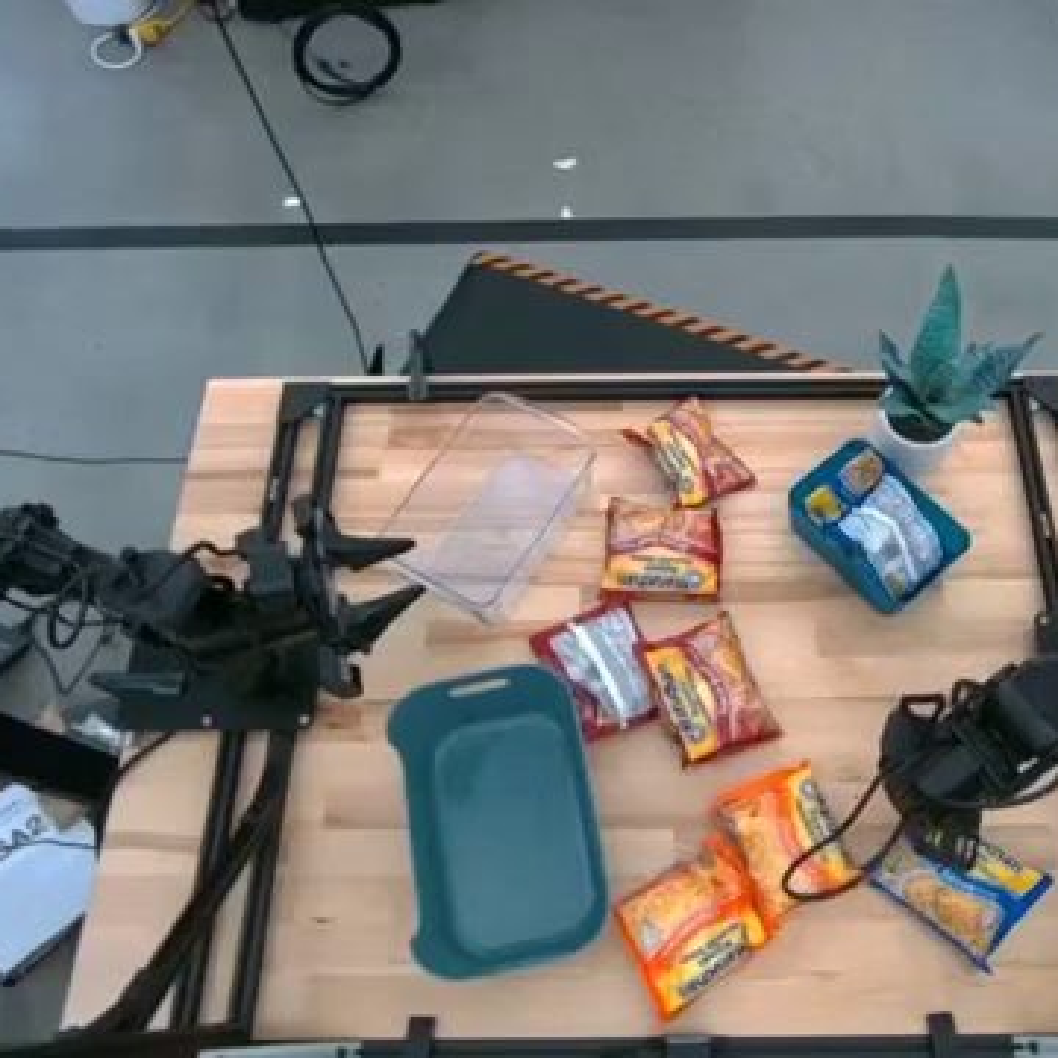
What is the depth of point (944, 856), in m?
0.837
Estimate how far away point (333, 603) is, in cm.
80.8
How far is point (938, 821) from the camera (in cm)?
75.6
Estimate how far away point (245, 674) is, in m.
0.909
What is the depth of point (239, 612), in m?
0.787
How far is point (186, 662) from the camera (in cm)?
89.2
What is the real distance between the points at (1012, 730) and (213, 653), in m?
0.662
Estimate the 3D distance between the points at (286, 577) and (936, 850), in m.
0.605
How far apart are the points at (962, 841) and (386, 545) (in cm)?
57.8
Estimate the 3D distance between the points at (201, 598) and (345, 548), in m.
0.120
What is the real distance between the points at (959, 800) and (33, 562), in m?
0.840
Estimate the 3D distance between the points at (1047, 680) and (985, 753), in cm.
8.1
